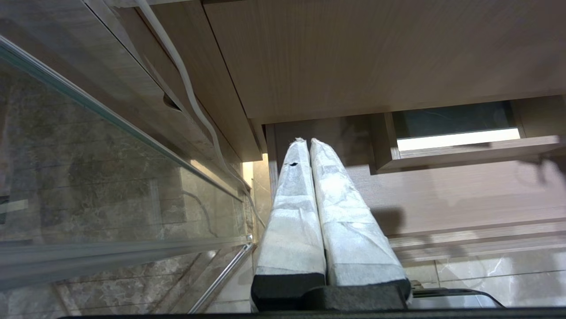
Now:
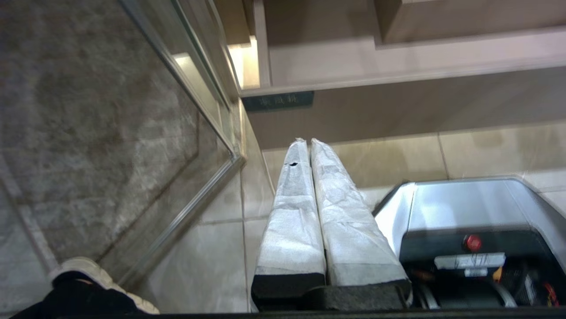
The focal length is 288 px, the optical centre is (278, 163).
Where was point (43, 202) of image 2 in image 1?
[79, 283]
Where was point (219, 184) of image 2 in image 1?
[233, 268]
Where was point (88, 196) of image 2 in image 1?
[118, 277]
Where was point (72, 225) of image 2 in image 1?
[105, 304]
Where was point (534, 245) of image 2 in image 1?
out of view
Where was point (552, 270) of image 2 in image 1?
out of view
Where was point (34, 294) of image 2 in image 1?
out of view
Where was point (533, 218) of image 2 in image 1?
out of view
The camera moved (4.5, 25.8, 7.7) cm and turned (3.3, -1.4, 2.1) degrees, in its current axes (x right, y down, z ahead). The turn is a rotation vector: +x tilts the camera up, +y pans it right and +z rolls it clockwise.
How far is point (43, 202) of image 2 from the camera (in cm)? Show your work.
Same point in image 1: (79, 283)
Lens distortion: small
Without the rotation = (79, 283) rotated by (-3.3, 1.4, -2.1) degrees = (89, 308)
Parallax in y = 308 - 202 = 106 px
Pixels from centre = 308 - 163 = 145 px
Depth = (focal length * move down - pixels from centre * move ahead) / parallax = (288 * 25.8 - 145 * 7.7) / 106 = (7430.4 - 1116.5) / 106 = 6313.9 / 106 = 59.6 cm
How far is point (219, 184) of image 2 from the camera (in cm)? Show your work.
Same point in image 1: (233, 268)
Lens distortion: small
Without the rotation = (233, 268) rotated by (-3.3, 1.4, -2.1) degrees = (243, 288)
Parallax in y = 288 - 184 = 104 px
Pixels from centre = 288 - 163 = 125 px
Depth = (focal length * move down - pixels from centre * move ahead) / parallax = (288 * 25.8 - 125 * 7.7) / 104 = (7430.4 - 962.5) / 104 = 6467.9 / 104 = 62.2 cm
